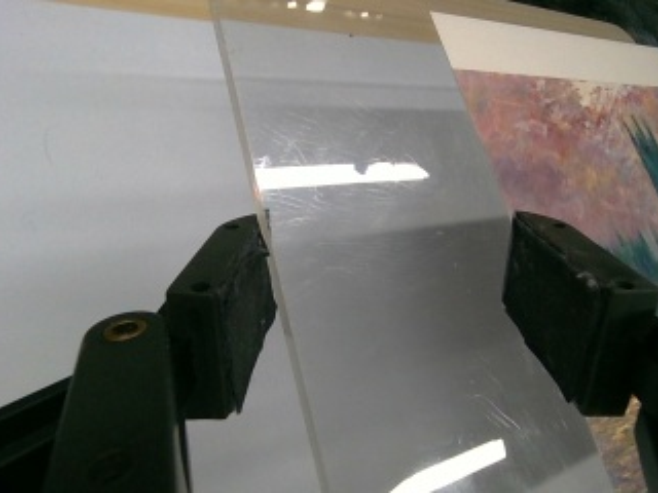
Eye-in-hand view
Prompt: So how far away from us is the spot at pixel (165, 31) in this picture? Tell me briefly.
Response: 22.0 cm or so.

Prompt: So how far away from us is the spot at pixel (496, 136) in this picture? Tell me briefly.
Response: 13.4 cm or so.

Prompt: So how far away from us is the spot at pixel (214, 467) in this picture? Tell me briefly.
Response: 14.4 cm or so.

Prompt: So how far away from us is the spot at pixel (630, 122) in this picture? Tell me briefly.
Response: 16.3 cm or so.

Prompt: So how far away from us is the spot at pixel (395, 284) in this picture? Tell me briefly.
Response: 19.8 cm or so.

Prompt: So how far away from us is the spot at pixel (223, 442) in this picture? Tell me briefly.
Response: 14.8 cm or so.

Prompt: Tell me how far it is between the spot at pixel (496, 136) and the spot at pixel (223, 442). Answer in a sentence.
Response: I get 13.1 cm.

